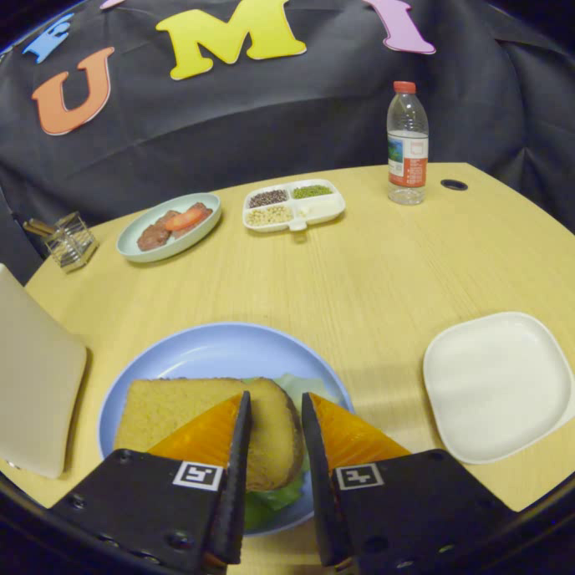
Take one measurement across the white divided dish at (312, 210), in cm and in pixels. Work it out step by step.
Actual size ≈ 17.0 cm
Edge pixels: (242, 216), (343, 197)
Size in pixels = sqrt((343 - 242)^2 + (216 - 197)^2) = 103 px
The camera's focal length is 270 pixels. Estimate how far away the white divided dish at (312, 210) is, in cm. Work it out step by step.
Depth = focal length * actual size / size in pixels = 270 * 17.0 / 103 = 44.6 cm
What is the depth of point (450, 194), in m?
0.431
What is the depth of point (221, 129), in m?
0.580
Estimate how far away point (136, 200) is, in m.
0.678
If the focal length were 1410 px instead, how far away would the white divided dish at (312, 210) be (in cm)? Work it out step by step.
Depth = focal length * actual size / size in pixels = 1410 * 17.0 / 103 = 232.7 cm
